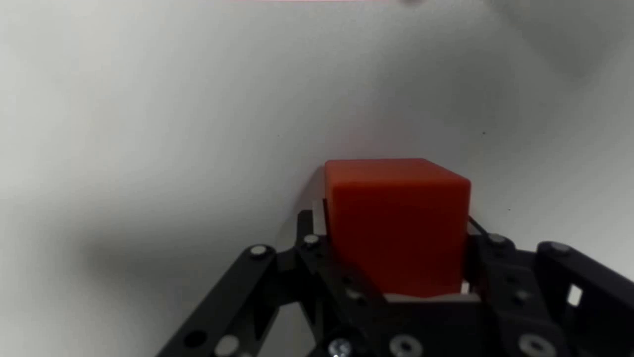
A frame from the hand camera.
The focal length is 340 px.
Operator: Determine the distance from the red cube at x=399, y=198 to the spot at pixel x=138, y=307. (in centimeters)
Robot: 15.3 cm
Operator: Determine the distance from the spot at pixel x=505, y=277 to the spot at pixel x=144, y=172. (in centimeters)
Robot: 16.4 cm
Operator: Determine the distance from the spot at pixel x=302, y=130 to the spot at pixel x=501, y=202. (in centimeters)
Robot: 11.4 cm
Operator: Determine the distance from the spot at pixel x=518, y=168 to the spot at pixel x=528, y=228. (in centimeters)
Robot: 3.4 cm
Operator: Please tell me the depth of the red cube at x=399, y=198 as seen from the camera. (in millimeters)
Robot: 127 mm
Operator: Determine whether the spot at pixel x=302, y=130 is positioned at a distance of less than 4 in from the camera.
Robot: No
